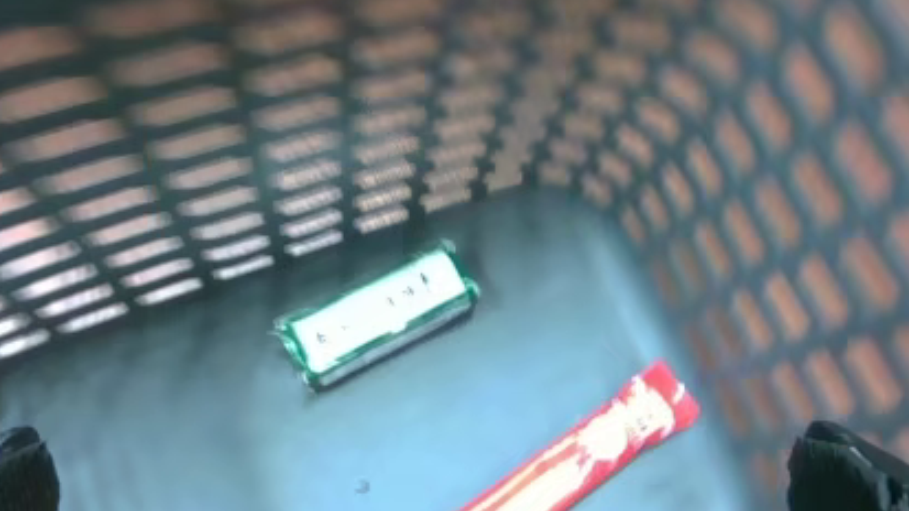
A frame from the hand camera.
At its longest, the green-and-white stick pack measures roughly 9 cm.
The estimated depth of the green-and-white stick pack from the camera is 34 cm.
The green-and-white stick pack is roughly 4 cm across.
The picture puts the red sachet at a depth of 34 cm.
